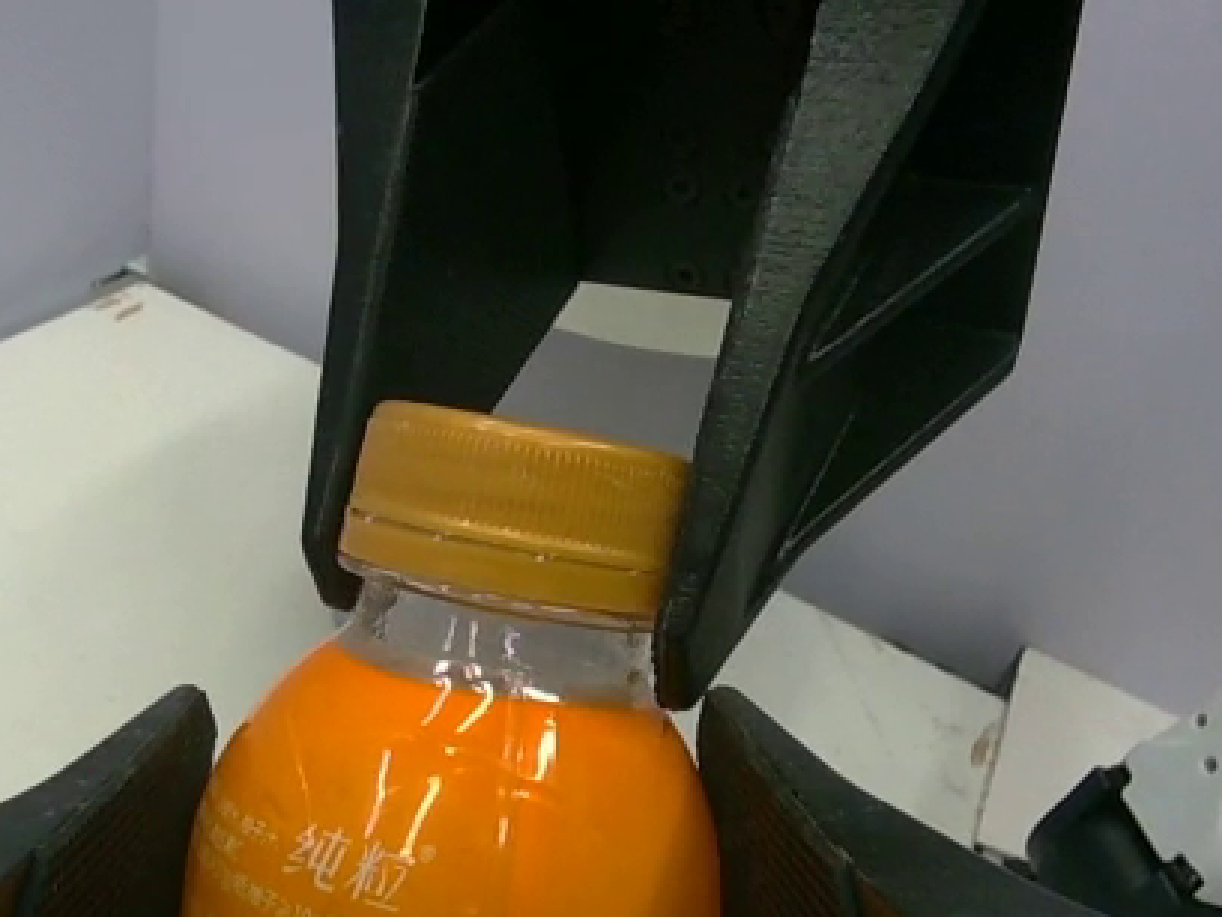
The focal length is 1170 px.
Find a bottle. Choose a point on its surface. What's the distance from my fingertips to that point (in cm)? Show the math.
Where the fingertips would meet: pixel (447, 772), depth ≈ 14.8 cm
Bottle: pixel (449, 915), depth ≈ 10.7 cm
Forward = object depth - fingertip depth = 10.7 - 14.8 = -4.1 cm
Right of the fingertips ≈ 0.2 cm
Down from the fingertips ≈ 0.6 cm
Straight-line distance = √(forward² + right² + down²) = √((-4.1)² + 0.2² + 0.6²) = 4.1 cm
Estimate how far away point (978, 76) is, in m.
0.138
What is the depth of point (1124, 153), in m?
0.611
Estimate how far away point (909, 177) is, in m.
0.147
